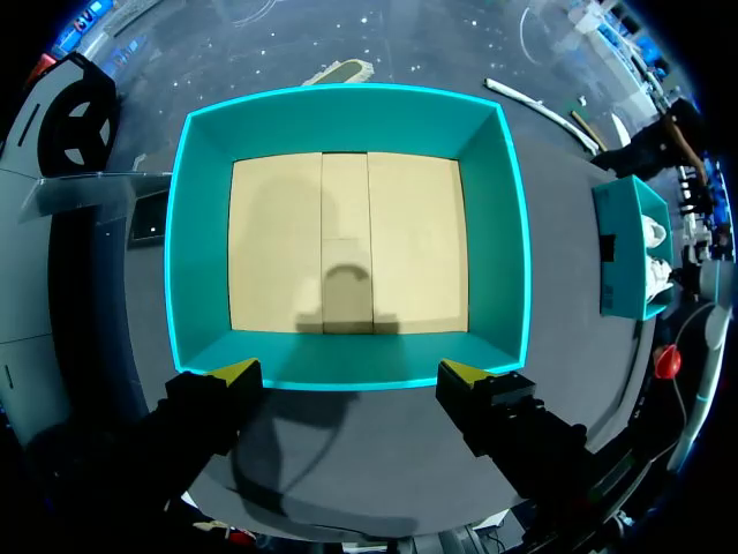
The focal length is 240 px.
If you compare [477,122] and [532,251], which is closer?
[477,122]

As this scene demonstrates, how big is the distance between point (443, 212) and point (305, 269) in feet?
0.700

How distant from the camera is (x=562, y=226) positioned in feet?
1.141

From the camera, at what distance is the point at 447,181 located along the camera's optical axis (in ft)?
1.094

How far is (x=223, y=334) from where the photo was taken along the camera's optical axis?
0.304 m

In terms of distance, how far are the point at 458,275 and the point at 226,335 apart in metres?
0.345

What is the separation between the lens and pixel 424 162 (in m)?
0.332

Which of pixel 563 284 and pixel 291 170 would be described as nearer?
pixel 291 170

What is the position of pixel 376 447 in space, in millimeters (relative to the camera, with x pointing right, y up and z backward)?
(30, -295, -343)

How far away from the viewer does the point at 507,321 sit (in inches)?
9.23

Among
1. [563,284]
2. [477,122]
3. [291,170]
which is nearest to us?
[477,122]

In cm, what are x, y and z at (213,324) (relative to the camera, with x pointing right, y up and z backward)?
(-19.4, -6.7, -28.1)

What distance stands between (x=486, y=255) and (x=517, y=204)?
0.091 metres

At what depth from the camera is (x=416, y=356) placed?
25.4cm

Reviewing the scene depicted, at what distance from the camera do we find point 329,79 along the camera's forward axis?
0.333 m

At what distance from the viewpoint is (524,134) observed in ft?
1.129

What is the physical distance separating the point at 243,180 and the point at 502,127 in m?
0.357

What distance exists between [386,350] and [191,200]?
0.291 meters

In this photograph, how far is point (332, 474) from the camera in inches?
13.45

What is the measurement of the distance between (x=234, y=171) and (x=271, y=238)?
13.2 cm

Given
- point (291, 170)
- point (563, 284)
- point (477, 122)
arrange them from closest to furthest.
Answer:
point (477, 122) < point (291, 170) < point (563, 284)

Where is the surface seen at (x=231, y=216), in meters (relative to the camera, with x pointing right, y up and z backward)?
(-0.191, 0.088, -0.325)
